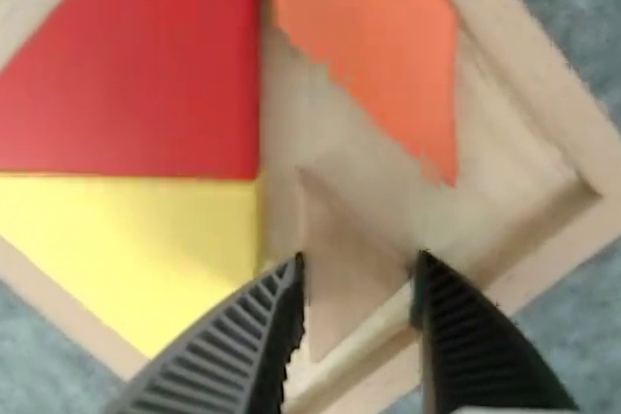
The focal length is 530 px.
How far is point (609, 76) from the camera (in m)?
0.113
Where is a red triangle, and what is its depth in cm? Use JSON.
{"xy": [144, 54], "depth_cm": 10.7}
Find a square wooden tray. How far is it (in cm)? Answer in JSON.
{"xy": [542, 142], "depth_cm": 11.5}
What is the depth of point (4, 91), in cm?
11.0
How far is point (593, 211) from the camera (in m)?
0.116
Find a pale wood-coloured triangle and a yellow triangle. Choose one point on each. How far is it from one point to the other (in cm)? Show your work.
Pale wood-coloured triangle: pixel (343, 253), depth: about 12.8 cm
Yellow triangle: pixel (131, 240), depth: about 12.0 cm
Difference in the image plane: about 4.8 cm
Depth difference = 12.8 - 12.0 = 0.8 cm
Distance = sqrt(difference in the image plane^2 + depth difference^2) = sqrt(4.8^2 + 0.8^2) = 4.9 cm
